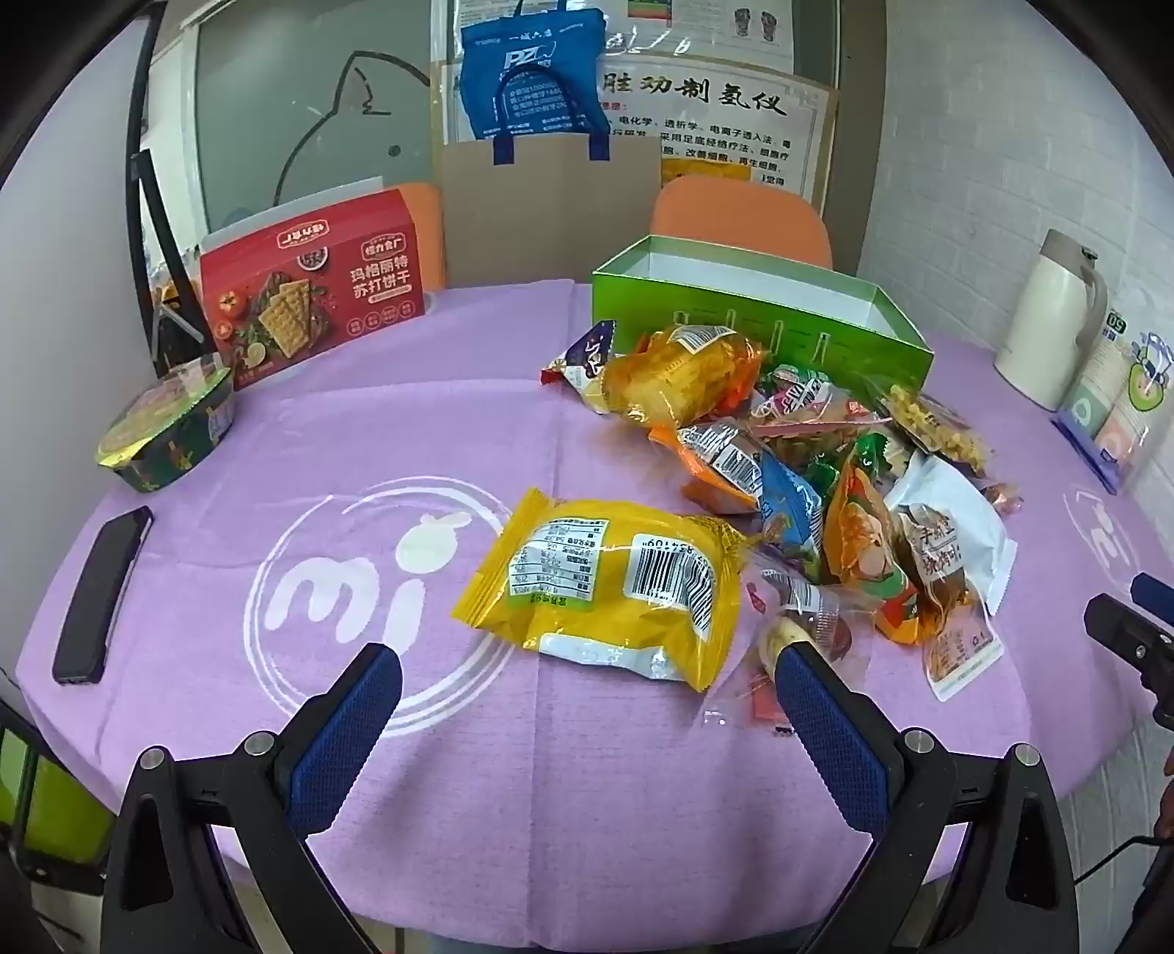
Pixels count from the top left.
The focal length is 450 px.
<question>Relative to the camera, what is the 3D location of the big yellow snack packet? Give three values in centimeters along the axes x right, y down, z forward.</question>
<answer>(0.7, 2.2, 15.4)</answer>
